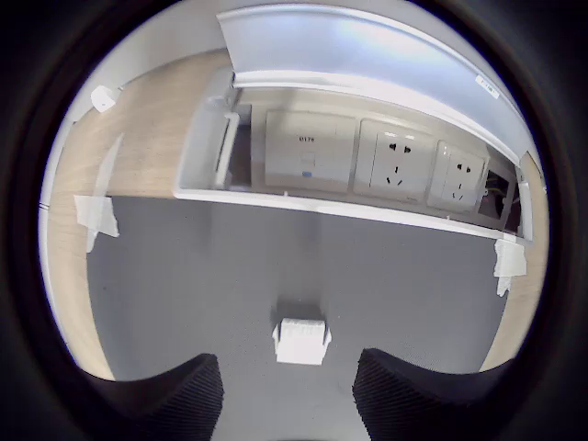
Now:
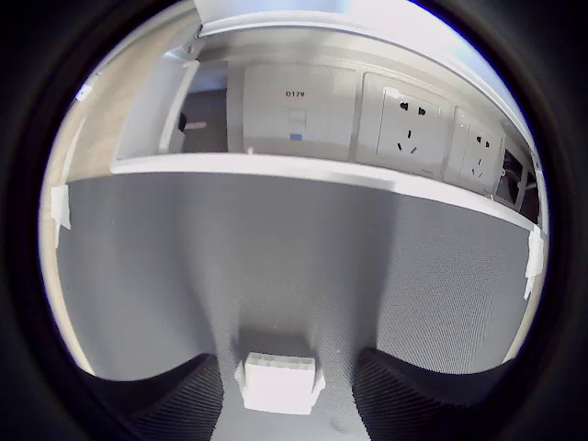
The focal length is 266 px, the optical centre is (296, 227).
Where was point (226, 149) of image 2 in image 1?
[250, 180]
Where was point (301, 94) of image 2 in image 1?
[312, 139]
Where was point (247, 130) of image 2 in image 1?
[268, 168]
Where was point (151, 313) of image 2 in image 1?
[210, 297]
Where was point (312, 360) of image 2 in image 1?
[323, 322]
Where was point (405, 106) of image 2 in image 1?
[393, 146]
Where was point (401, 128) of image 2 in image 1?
[390, 165]
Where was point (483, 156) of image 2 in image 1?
[463, 181]
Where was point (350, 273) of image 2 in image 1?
[344, 265]
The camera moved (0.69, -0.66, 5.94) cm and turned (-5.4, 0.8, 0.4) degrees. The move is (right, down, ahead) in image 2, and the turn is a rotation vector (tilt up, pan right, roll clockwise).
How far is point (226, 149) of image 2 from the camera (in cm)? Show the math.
Match in image 1: (250, 180)
Lens distortion: too large to triangulate
Depth by eye ≈ 21.1 cm
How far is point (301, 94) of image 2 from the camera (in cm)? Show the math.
Match in image 1: (312, 139)
Lens distortion: too large to triangulate
Depth by eye ≈ 17.0 cm
